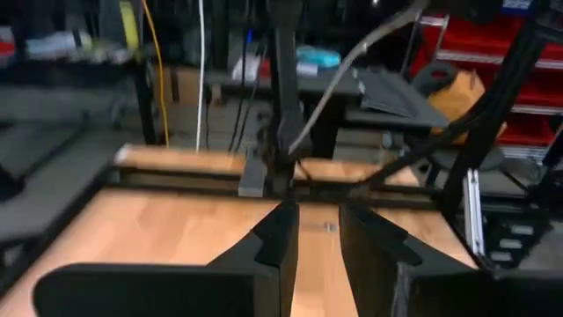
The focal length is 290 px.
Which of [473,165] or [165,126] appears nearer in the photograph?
[473,165]

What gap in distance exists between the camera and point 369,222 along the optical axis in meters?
0.079

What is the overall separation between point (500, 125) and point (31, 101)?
4190mm

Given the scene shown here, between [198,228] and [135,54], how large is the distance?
6.184 feet

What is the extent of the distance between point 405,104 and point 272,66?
0.669m

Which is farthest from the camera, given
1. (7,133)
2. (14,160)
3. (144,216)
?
(7,133)

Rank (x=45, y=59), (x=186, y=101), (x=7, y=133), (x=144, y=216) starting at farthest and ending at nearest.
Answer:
(x=186, y=101) → (x=7, y=133) → (x=45, y=59) → (x=144, y=216)

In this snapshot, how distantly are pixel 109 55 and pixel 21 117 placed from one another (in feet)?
6.031

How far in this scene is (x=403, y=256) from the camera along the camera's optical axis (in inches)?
2.38

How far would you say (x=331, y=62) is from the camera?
1.116 m

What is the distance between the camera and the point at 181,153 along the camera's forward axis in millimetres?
727

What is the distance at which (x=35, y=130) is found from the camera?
2605 mm

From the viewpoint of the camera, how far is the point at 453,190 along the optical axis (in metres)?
0.596

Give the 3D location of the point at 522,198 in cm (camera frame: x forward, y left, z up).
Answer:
(66.2, -56.0, -8.7)

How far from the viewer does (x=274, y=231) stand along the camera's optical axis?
0.074 metres

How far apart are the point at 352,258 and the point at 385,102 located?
38.07 inches

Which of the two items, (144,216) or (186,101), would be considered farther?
(186,101)

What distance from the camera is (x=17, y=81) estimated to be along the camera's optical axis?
2.848 m

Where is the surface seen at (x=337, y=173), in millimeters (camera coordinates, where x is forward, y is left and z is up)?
(712, -133, -29)

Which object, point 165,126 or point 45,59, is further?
point 165,126

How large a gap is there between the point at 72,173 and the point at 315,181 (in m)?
2.172

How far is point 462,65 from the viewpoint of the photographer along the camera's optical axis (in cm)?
228.1

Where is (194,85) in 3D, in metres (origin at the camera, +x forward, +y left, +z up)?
(3.380, 1.060, 0.896)
